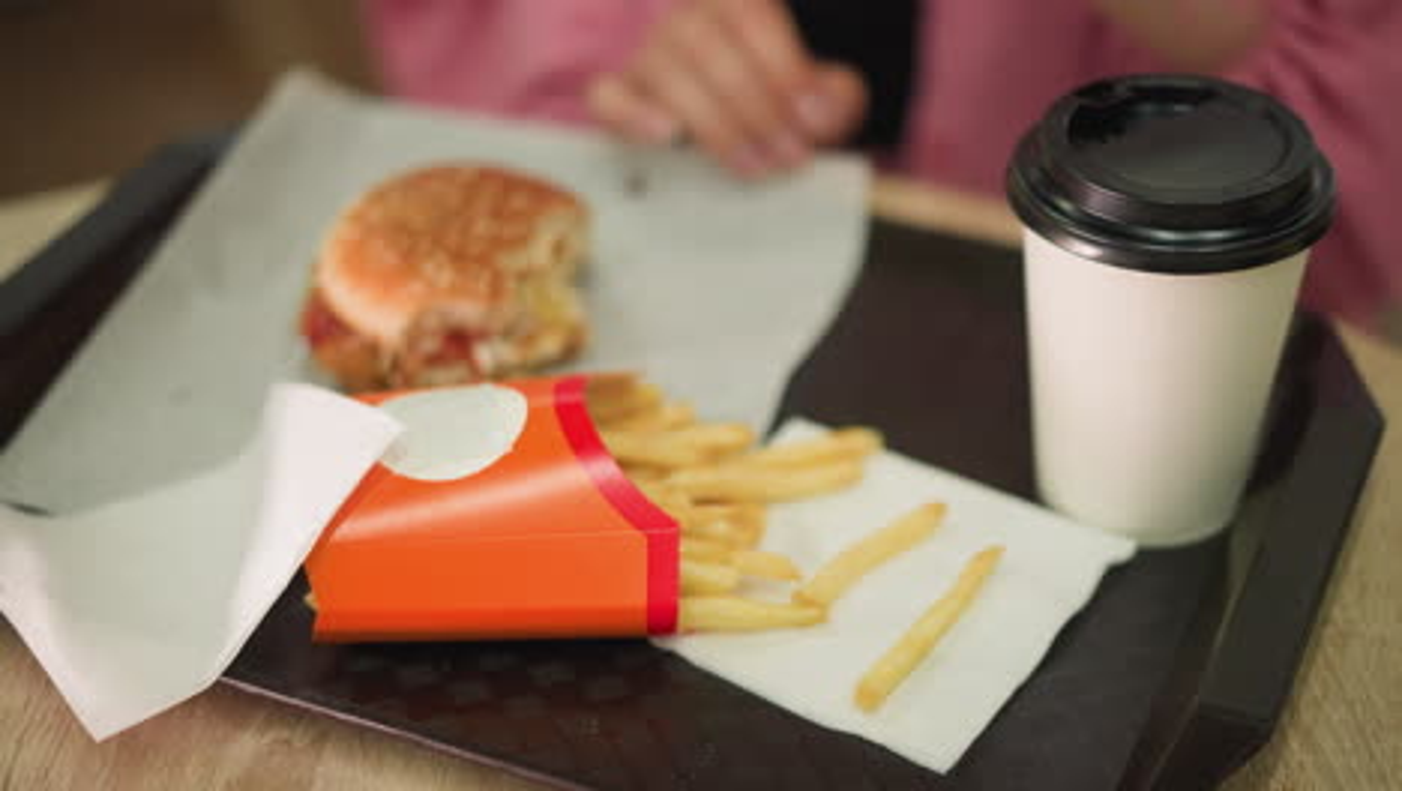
Planning a pinch grasp: is the burger located at (447, 280) narrower than the 6 cm finger gap? Write 1 for yes and 0 for no.
=> 0
I'm wondering whether the paper napkin located at (903, 597) is less wide than 23 cm. Write 1 for yes and 0 for no.
=> 1
How much does the black plastic lid located at (1172, 175) measure along its longest side? Reply in plain English.
=> It measures roughly 8.4 cm.
What's the z-distance of the paper napkin located at (903, 597) from the camera? Reply in plain English.
=> Somewhere near 57.3 cm.
